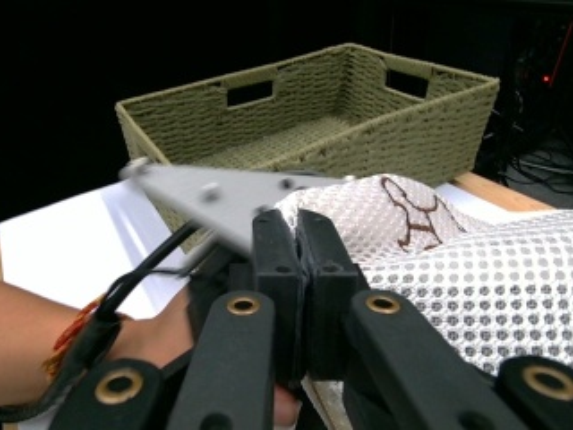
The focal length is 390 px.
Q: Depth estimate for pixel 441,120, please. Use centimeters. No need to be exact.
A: Pixel 441,120 is at a depth of 43 cm.
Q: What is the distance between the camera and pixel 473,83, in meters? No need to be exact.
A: Relative to the camera, pixel 473,83 sits at a depth of 0.48 m.
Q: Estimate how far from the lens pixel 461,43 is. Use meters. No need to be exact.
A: The z-distance from the camera to pixel 461,43 is 1.46 m.
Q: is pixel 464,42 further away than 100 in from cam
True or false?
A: False.
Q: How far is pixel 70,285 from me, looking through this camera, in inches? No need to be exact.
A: The z-distance from the camera to pixel 70,285 is 15 in.
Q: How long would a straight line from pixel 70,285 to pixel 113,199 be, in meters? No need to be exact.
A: Straight-line distance, pixel 70,285 to pixel 113,199: 0.15 m.
